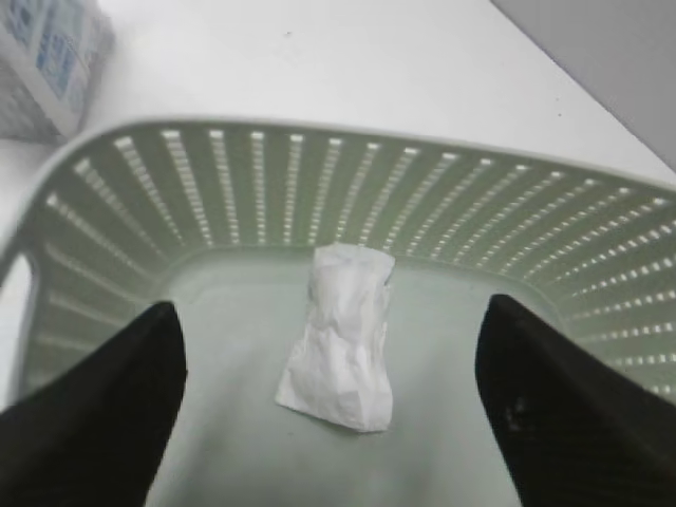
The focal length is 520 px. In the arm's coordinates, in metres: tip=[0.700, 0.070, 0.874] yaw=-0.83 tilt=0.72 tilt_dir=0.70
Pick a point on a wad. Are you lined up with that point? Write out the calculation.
Wad: at (329, 316)
Going straight down, the gripper lands at: (324, 360)
Gap right in the image ~ 0.001 m
Gap up in the image ~ 0.016 m
Image right, in the arm's axes = (cos(yaw), sin(yaw)) = (cos(-0.83), sin(-0.83)) = (0.675, -0.738)
Image up, in the arm's axes = (-sin(yaw), cos(yaw)) = (0.738, 0.675)
Move = gap right * image right + gap up * image up = 0.001 * (0.675, -0.738) + 0.016 * (0.738, 0.675) = (0.012, 0.010) m
New position = tip + move = (0.700, 0.070) + (0.012, 0.010) = (0.712, 0.080) m
Length of the move = sqrt(0.012**2 + 0.010**2) = 0.016 m
Lined up (within 0.02 m)? 0.016 < 0.02, so yes
